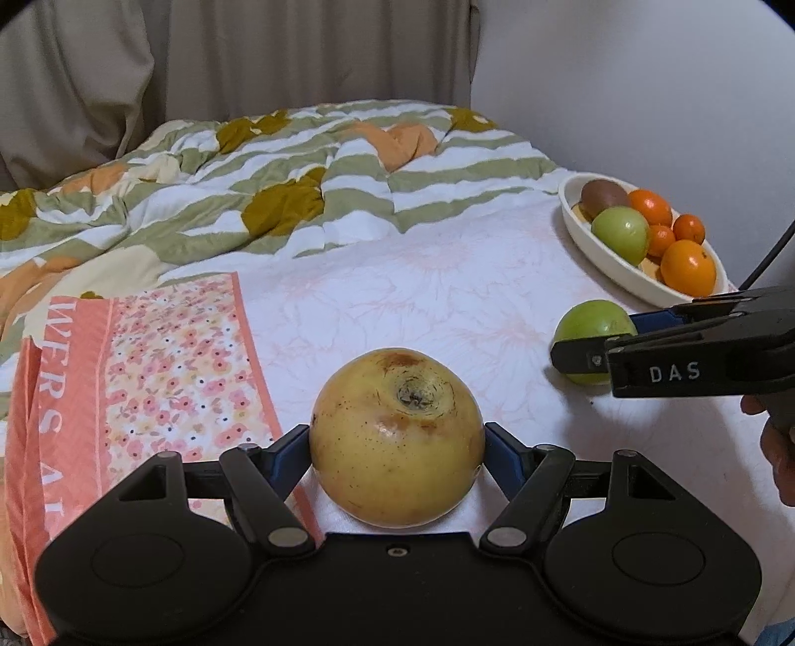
Any idea how wide the large yellow fruit at x=396, y=431 is? My estimate is 6.3 cm.
Not the pixel distance, the real one: how far is the large yellow fruit at x=396, y=431 from the white bowl at x=600, y=254? They're about 23.4 cm apart.
For this image, determine the depth of the green apple at x=619, y=227. It's roughly 24.6 cm from the lens.
